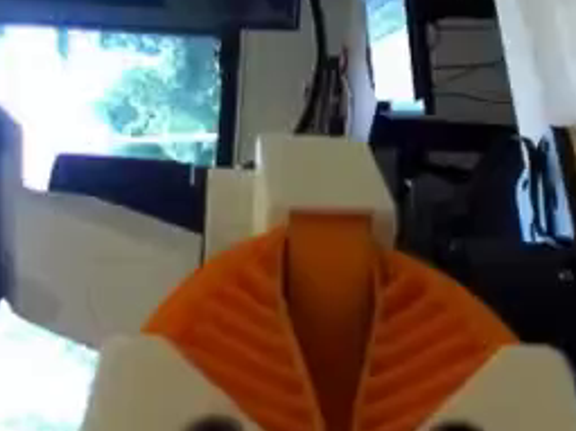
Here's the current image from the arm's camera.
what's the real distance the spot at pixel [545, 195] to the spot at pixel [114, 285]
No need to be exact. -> 0.28 meters
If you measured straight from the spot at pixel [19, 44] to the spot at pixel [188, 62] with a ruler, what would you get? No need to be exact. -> 0.70 meters
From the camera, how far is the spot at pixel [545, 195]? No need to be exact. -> 0.48 meters
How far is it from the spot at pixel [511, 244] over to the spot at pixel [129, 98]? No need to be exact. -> 3.09 meters
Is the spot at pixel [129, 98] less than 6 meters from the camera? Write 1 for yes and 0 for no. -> 1
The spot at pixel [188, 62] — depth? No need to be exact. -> 3.43 meters
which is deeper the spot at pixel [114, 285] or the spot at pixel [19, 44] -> the spot at pixel [19, 44]
